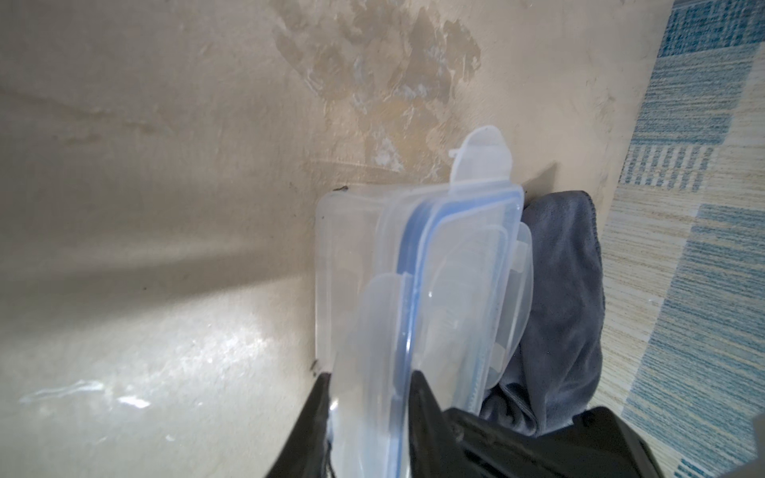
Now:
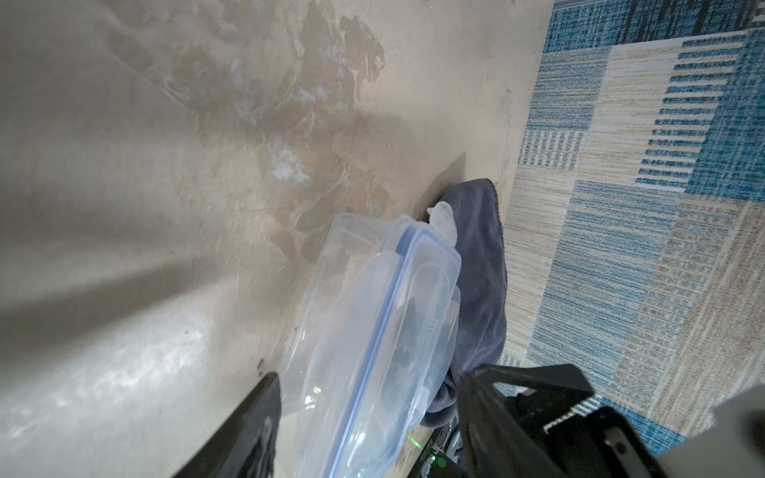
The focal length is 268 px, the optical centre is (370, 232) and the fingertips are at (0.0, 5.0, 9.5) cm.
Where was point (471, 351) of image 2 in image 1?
[555, 381]
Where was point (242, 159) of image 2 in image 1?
[353, 143]
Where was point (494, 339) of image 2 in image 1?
[585, 374]
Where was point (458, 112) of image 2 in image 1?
[553, 118]
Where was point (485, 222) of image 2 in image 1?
[580, 238]
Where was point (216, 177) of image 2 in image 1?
[333, 156]
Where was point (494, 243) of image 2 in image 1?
[590, 262]
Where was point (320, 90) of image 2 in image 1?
[420, 87]
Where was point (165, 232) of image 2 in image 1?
[293, 198]
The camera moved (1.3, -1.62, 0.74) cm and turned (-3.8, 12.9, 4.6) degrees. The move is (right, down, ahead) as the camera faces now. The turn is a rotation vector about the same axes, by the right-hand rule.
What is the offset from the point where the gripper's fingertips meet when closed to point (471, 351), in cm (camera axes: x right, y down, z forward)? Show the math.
Same point in image 1: (555, 381)
Lens distortion: small
Without the rotation = (555, 381) rotated by (3.8, -12.9, -4.6) degrees = (482, 332)
Shift in y = 332 - 351 = -19 px
Pixels from centre = 332 - 232 = 100 px
Depth = (focal length · move down - pixels from centre · move ahead) / shift = (268 · (-1.62) - 100 · 0.74) / (-19) = (-434.16 - 74) / (-19) = -508.16 / (-19) = 26.7 cm
Right of the camera ≈ 10.2 cm
Down from the camera ≈ 11.2 cm
From the fingertips = (right, down, depth) - fingertips = (10.2, 11.2, 26.7) - (0.0, 5.0, 9.5) = (10.2, 6.2, 17.2) cm
Between the fingers? no
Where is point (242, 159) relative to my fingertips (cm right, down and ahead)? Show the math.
Same point in image 1: (353, 143)
Lens distortion: small
Without the rotation = (353, 143) rotated by (3.8, -12.9, -4.6) degrees = (281, 123)
Shift in x = 281 - 242 = 39 px
Pixels from centre = 281 - 370 = -89 px
Depth = (focal length · move right - pixels from centre · move ahead) / shift = (268 · 1.3 - (-89) · 0.74) / 39 = (348.4 - (-65.86)) / 39 = 414.26 / 39 = 10.6 cm
Right of the camera ≈ -5.0 cm
Down from the camera ≈ -2.7 cm
From the fingertips = (right, down, depth) - fingertips = (-5.0, -2.7, 10.6) - (0.0, 5.0, 9.5) = (-5.0, -7.7, 1.1) cm
Between the fingers? no
